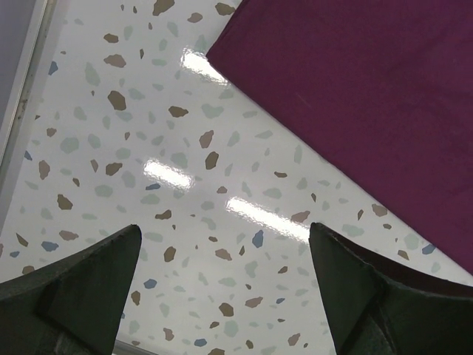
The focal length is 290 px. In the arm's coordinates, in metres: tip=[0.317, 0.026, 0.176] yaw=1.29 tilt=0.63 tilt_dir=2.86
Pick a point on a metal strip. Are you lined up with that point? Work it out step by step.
Metal strip: pixel (22, 96)
Going straight down, the gripper lands at: (231, 170)
Error right in the picture ≈ -0.214 m
Error up in the picture ≈ 0.076 m
Picture right, in the arm's axes = (cos(yaw), sin(yaw)) = (cos(1.29), sin(1.29)) = (0.277, 0.961)
Picture up, in the arm's axes = (-sin(yaw), cos(yaw)) = (-0.961, 0.277)
Move = error right × picture right + error up × picture up = -0.214 × (0.277, 0.961) + 0.076 × (-0.961, 0.277) = (-0.132, -0.185) m
Target = tip + move = (0.317, 0.026) + (-0.132, -0.185) = (0.185, -0.159) m
Distance to move = √((-0.132)² + (-0.185)²) = 0.227 m
Lined up (within 0.02 m)? 0.227 ≥ 0.02, so no
